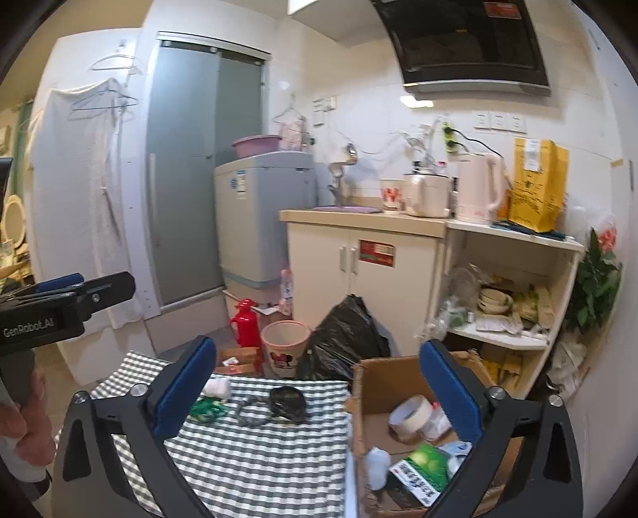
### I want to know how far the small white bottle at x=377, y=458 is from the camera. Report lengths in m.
0.289 metres

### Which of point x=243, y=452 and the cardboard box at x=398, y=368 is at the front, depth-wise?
point x=243, y=452

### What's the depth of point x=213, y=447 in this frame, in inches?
11.9 inches

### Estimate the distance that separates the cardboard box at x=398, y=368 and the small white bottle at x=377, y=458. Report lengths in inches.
6.4 inches

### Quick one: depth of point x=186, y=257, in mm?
1345 millimetres

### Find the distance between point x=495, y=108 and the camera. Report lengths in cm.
70.3 centimetres

